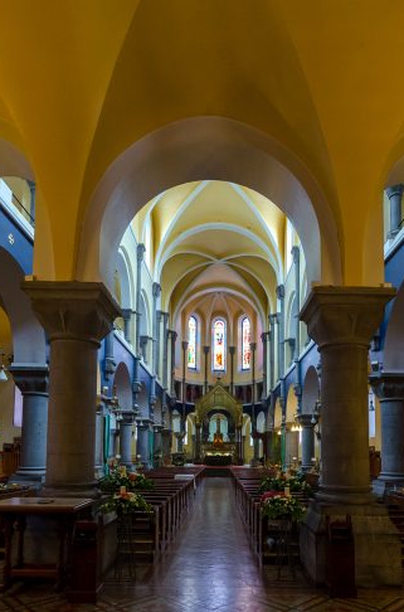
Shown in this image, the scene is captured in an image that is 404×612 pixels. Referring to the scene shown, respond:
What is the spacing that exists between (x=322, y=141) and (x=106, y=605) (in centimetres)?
641

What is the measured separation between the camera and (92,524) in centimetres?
786

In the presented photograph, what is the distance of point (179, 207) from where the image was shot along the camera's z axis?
27487 mm

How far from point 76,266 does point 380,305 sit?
14.1ft

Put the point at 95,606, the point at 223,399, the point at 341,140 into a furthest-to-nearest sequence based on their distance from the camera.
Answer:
1. the point at 223,399
2. the point at 341,140
3. the point at 95,606

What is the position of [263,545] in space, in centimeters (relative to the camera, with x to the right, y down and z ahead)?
(92, 356, 1000)

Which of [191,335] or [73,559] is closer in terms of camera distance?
[73,559]

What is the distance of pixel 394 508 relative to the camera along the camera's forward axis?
11.6m

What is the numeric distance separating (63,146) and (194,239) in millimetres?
25107

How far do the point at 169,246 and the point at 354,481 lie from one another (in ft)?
73.0

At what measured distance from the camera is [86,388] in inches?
370

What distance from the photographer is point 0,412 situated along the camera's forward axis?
26.3m

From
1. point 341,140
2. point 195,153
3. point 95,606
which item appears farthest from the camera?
point 195,153

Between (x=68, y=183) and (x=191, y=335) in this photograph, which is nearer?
(x=68, y=183)

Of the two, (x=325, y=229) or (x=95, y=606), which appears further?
(x=325, y=229)

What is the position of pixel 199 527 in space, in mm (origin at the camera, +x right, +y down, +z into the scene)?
(-53, 4834, 14756)

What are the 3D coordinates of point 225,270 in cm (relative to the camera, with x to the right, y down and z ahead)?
(146, -218, 4074)

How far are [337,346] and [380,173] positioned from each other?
8.11 feet

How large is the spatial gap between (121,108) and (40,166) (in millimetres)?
1385

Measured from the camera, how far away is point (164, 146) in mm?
10559

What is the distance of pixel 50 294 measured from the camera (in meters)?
9.34

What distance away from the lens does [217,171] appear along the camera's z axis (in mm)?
11795

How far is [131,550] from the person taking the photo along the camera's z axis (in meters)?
9.07
